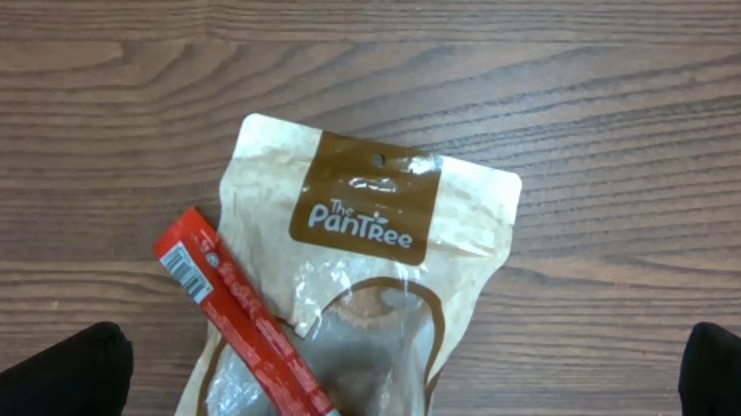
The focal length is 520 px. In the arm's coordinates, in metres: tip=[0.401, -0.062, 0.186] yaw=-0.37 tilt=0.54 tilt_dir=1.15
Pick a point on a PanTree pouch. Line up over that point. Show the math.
PanTree pouch: at (365, 229)
Where the gripper would land: (385, 266)
Error right in the picture ≈ -0.010 m
Error up in the picture ≈ 0.018 m
Picture right, in the arm's axes = (cos(yaw), sin(yaw)) = (cos(-0.37), sin(-0.37)) = (0.932, -0.362)
Picture up, in the arm's axes = (-sin(yaw), cos(yaw)) = (0.362, 0.932)
Move = error right × picture right + error up × picture up = -0.010 × (0.932, -0.362) + 0.018 × (0.362, 0.932) = (-0.003, 0.020) m
Goal = tip + move = (0.401, -0.062) + (-0.003, 0.020) = (0.398, -0.042) m
Length of the move = √((-0.003)² + 0.020²) = 0.02022 m
Lined up before the move (within 0.02 m)? 0.02022 ≥ 0.02, so no
